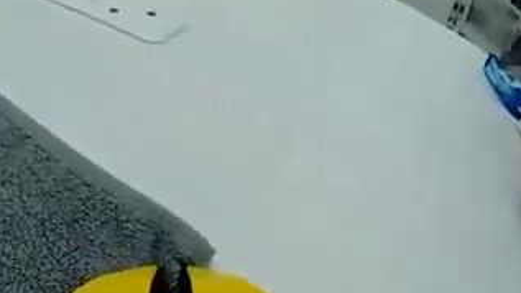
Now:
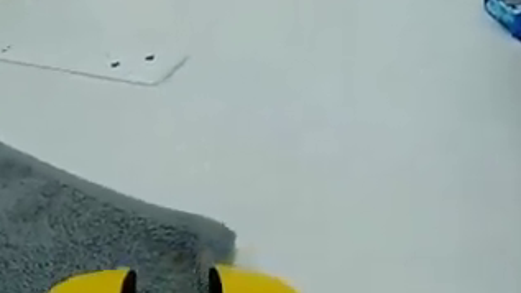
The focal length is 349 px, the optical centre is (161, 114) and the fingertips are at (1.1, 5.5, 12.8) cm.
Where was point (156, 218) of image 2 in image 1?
[131, 207]
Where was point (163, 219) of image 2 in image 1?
[138, 211]
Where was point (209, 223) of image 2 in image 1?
[186, 229]
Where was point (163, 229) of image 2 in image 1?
[137, 224]
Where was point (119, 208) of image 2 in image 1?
[87, 181]
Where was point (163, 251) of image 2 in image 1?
[133, 249]
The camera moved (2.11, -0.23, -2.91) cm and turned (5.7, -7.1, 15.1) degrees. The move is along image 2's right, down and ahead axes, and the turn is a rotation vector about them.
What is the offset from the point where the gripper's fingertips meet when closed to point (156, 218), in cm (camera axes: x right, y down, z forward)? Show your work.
In image 1: (131, 207)
Lens distortion: small
Corrected for the turn = (131, 207) rotated by (-5.7, 7.1, -15.1) degrees = (204, 244)
Shift in x = 204 − 156 = 48 px
Pixels from centre = 204 − 161 = 43 px
Depth = (focal length × move right − pixels from centre × move ahead) / shift = (349 × 2.11 − 43 × (-2.91)) / 48 = (736.39 − (-125.13)) / 48 = 861.52 / 48 = 17.9 cm
Right of the camera ≈ -0.2 cm
Down from the camera ≈ 5.5 cm
From the fingertips = (right, down, depth) − fingertips = (-0.2, 5.5, 17.9) − (1.1, 5.5, 12.8) = (-1.3, 0.0, 5.1) cm
Between the fingers? no
